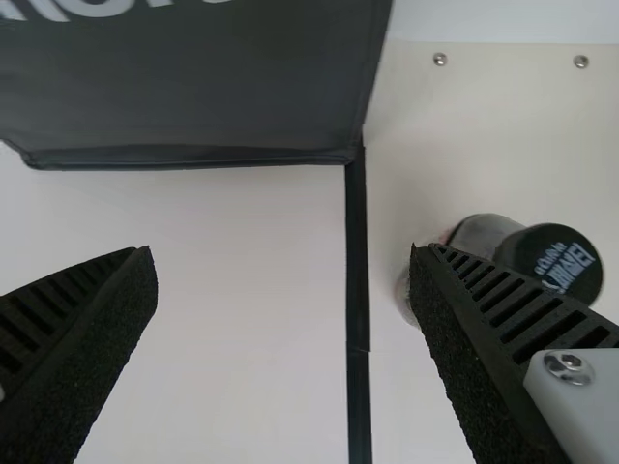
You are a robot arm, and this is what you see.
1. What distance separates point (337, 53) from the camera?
20.3 centimetres.
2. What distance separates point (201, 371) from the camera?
29.8 centimetres.
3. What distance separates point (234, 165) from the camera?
33.5 centimetres.
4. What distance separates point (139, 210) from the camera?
32.9 centimetres.
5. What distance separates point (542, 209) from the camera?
33.4 centimetres.
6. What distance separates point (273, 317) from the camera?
30.9 centimetres.
